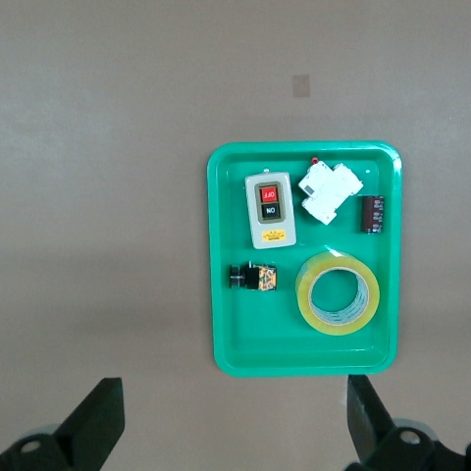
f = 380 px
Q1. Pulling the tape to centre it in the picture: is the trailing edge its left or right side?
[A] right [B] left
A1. [A] right

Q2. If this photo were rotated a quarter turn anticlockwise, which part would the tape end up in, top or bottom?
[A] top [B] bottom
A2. [A] top

